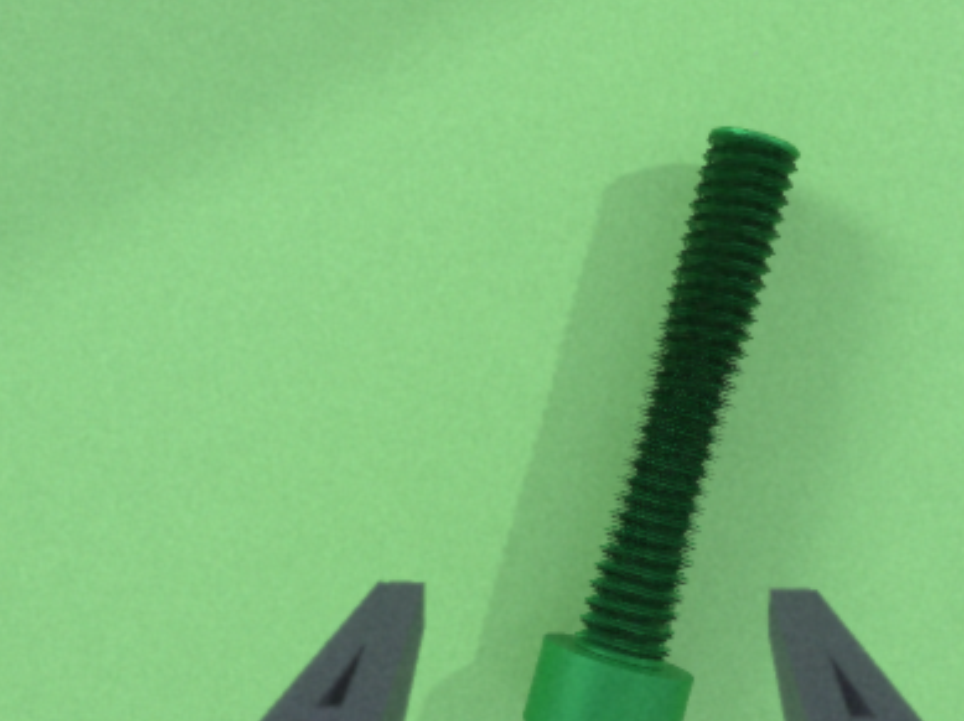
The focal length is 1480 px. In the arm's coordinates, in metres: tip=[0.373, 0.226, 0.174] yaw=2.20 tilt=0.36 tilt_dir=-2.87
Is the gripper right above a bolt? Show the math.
Bolt: pixel (620, 645)
Going straight down, the gripper lands at: (512, 507)
Offset right in the image ~ 0.016 m
Offset up in the image ~ -0.019 m
Image right, in the arm's axes = (cos(yaw), sin(yaw)) = (cos(2.20), sin(2.20)) = (-0.589, 0.808)
Image up, in the arm's axes = (-sin(yaw), cos(yaw)) = (-0.808, -0.589)
Move = offset right * image right + offset up * image up = 0.016 * (-0.589, 0.808) + (-0.019) * (-0.808, -0.589) = (0.006, 0.024) m
New position = tip + move = (0.373, 0.226) + (0.006, 0.024) = (0.379, 0.250) m
Length of the move = sqrt(0.006**2 + 0.024**2) = 0.025 m
Lined up (within 0.02 m)? 0.025 >= 0.02, so no
